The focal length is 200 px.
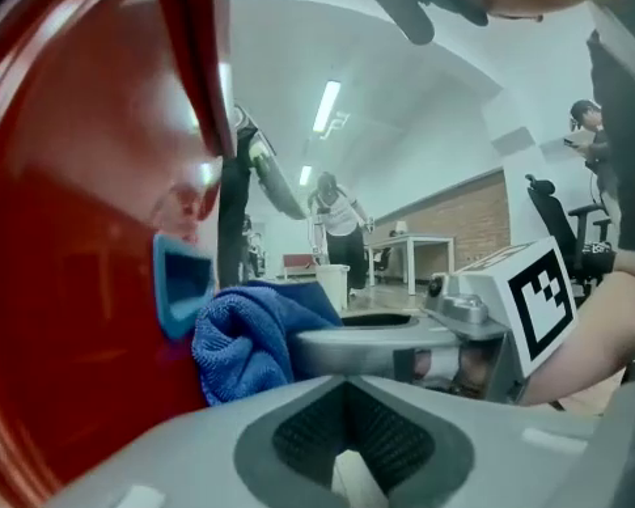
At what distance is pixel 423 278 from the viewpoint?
2.854m

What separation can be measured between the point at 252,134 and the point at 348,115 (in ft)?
9.366

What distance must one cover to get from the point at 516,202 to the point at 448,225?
110.7cm

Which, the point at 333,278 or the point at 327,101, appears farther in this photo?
the point at 327,101

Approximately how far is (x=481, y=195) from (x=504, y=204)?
34.5 centimetres

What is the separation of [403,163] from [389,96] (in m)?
1.155

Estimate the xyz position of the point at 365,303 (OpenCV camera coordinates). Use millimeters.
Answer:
(470, 479, 1845)

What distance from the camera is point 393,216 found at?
3784 mm

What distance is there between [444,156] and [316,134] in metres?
2.289

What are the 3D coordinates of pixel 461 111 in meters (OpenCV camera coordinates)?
(1.759, -1.909, 1.893)

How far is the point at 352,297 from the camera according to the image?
217.7 centimetres

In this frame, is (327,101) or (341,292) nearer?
(341,292)

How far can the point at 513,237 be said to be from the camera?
4.313 ft

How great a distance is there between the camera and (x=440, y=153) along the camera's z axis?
7.713 ft

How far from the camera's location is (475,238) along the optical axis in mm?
1930

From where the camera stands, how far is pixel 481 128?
1.658 m

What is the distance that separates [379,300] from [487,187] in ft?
5.972

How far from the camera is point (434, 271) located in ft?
8.578

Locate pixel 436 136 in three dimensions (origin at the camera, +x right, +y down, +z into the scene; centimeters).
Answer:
(166.7, -177.1, 239.6)

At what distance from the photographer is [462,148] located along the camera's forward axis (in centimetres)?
196.7
